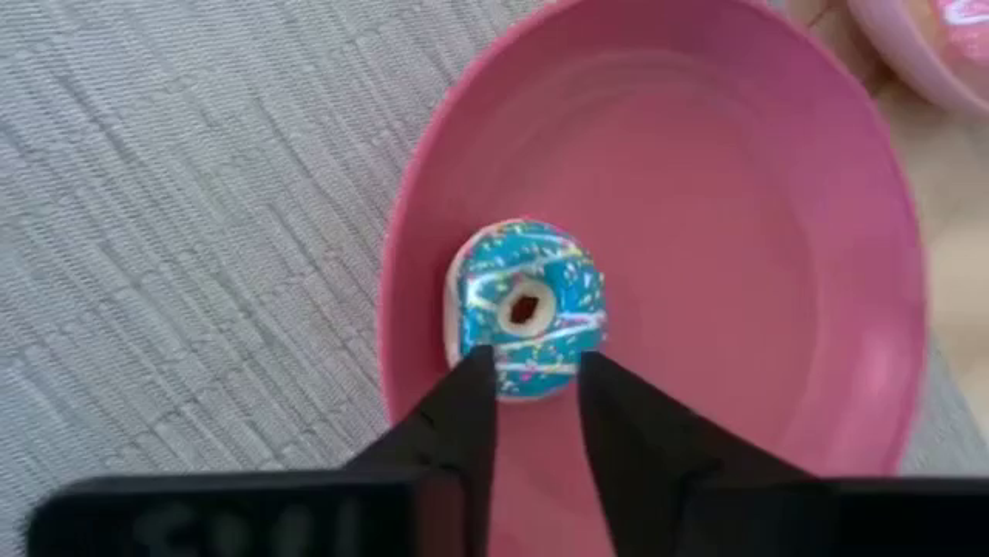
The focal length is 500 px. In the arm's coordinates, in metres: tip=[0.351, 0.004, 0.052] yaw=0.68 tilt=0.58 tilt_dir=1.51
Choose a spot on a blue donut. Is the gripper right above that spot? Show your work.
Blue donut: pixel (527, 310)
Going straight down, the gripper lands at: (504, 362)
Gap right in the image ≈ 0.010 m
Gap up in the image ≈ 0.014 m
Image right, in the arm's axes = (cos(yaw), sin(yaw)) = (cos(0.68), sin(0.68)) = (0.778, 0.629)
Image up, in the arm's axes = (-sin(yaw), cos(yaw)) = (-0.629, 0.778)
Move = gap right · image right + gap up · image up = 0.010 · (0.778, 0.629) + 0.014 · (-0.629, 0.778) = (-0.001, 0.017) m
Target = tip + move = (0.351, 0.004) + (-0.001, 0.017) = (0.350, 0.021) m
Length of the move = √((-0.001)² + 0.017²) = 0.017 m
Lined up (within 0.02 m)? 0.017 < 0.02, so yes
